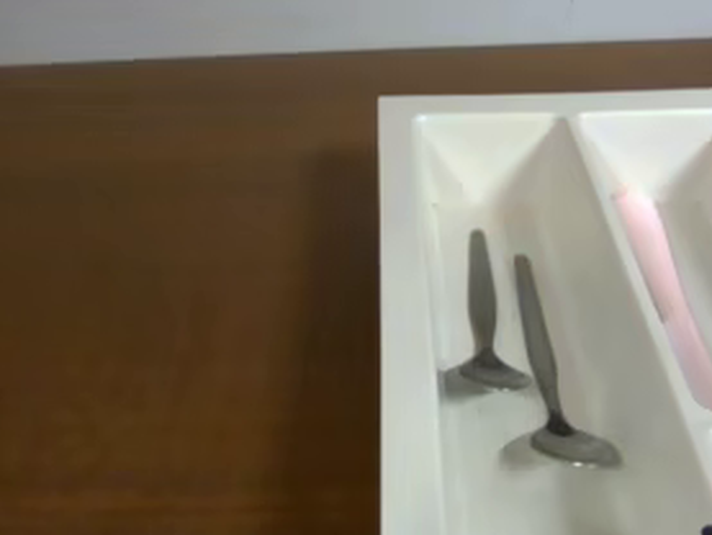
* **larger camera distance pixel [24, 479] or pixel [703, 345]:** Pixel [703, 345].
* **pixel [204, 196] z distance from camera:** 452 mm.
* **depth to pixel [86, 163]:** 487 mm.
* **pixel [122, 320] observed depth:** 371 mm.
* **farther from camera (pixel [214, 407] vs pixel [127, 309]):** Pixel [127, 309].
